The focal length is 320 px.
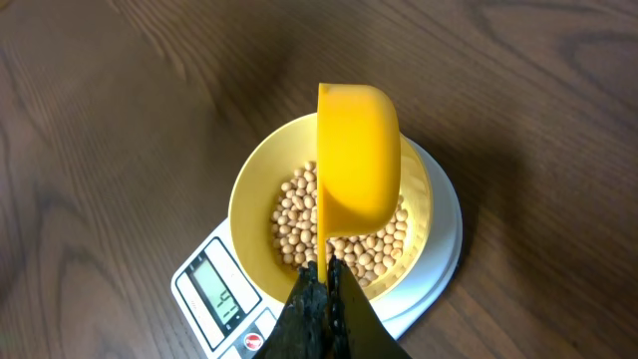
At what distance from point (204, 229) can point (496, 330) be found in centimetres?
24.4

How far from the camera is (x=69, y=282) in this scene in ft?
1.06

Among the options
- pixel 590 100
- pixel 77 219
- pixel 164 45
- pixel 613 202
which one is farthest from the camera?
pixel 164 45

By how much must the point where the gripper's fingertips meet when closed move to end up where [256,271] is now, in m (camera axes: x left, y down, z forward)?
(0.034, 0.019, 0.092)

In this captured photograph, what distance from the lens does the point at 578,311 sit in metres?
0.20

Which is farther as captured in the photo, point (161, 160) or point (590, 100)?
point (161, 160)

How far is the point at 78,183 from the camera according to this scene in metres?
0.37

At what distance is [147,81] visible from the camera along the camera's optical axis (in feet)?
1.34

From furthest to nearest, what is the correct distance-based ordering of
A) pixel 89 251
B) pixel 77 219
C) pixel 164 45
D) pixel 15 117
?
pixel 15 117
pixel 164 45
pixel 77 219
pixel 89 251

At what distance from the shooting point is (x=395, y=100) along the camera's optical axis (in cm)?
29.5

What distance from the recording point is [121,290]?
0.986 feet

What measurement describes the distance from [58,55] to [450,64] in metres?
0.56

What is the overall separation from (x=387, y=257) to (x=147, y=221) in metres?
0.25

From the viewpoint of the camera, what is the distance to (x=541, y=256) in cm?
21.6

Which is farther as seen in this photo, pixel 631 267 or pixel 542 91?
pixel 542 91

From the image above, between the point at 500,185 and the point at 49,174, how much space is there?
491mm

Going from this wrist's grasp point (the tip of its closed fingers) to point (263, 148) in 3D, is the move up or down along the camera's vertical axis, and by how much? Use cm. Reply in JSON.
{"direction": "up", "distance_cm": 5.4}

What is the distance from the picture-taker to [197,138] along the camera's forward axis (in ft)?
1.14

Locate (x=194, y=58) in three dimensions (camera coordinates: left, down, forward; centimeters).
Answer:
(15.0, -14.8, 39.8)

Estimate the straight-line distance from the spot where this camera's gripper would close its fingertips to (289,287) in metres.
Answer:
0.10

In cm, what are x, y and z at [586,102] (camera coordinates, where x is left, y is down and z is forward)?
(-20.9, -5.8, 24.7)

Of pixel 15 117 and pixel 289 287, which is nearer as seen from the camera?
pixel 289 287

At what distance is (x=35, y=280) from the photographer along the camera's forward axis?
1.101ft

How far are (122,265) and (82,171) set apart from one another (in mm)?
145

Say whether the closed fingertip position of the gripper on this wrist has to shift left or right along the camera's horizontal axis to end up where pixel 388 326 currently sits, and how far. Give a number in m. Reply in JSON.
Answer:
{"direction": "right", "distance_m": 0.046}

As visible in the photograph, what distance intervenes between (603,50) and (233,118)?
33.2cm

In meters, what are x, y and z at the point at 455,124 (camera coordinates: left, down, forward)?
(-0.117, -0.045, 0.270)
